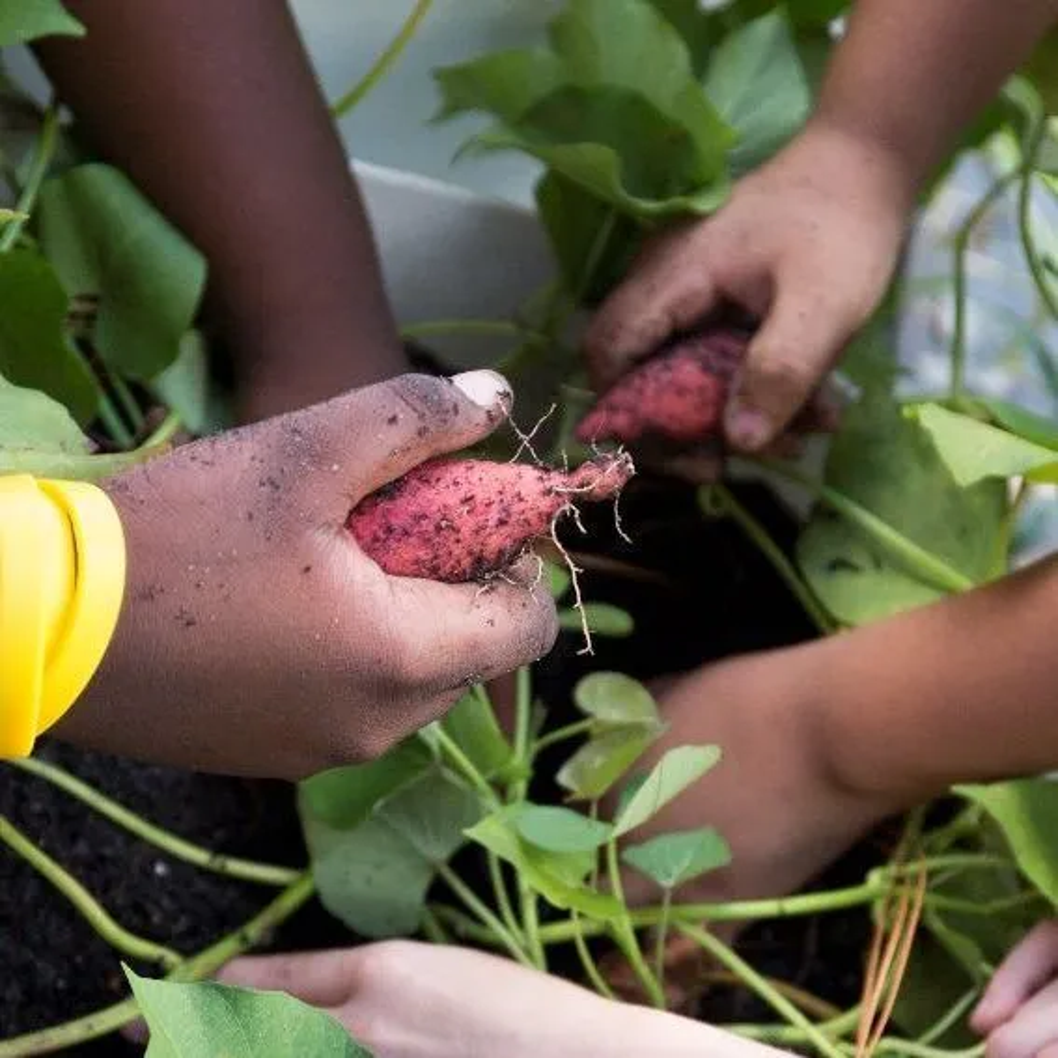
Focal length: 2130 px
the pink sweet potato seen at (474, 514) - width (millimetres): 31
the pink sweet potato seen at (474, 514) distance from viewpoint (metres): 0.55
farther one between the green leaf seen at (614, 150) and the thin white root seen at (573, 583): green leaf
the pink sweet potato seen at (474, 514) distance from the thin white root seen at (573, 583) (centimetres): 5
